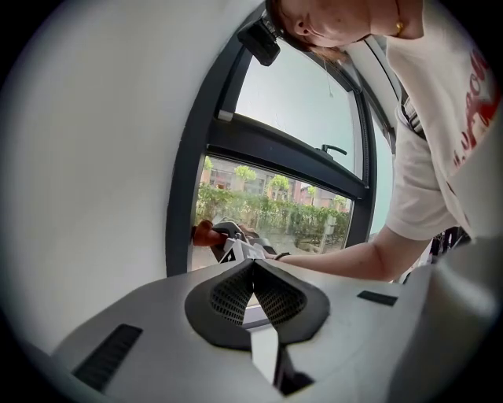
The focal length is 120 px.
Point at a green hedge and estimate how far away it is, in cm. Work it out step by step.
Pixel: (261, 213)
Endpoints: (268, 233), (274, 200)
Size in pixels = sqrt((274 - 268)^2 + (233 - 200)^2) = 34 px
Actual size: about 12.9 cm
Distance from the camera = focal length * actual size / size in pixels = 120 * 12.9 / 34 = 45.5 cm
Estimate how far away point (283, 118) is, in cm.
36.2
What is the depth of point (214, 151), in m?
0.296
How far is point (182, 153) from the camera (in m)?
0.181
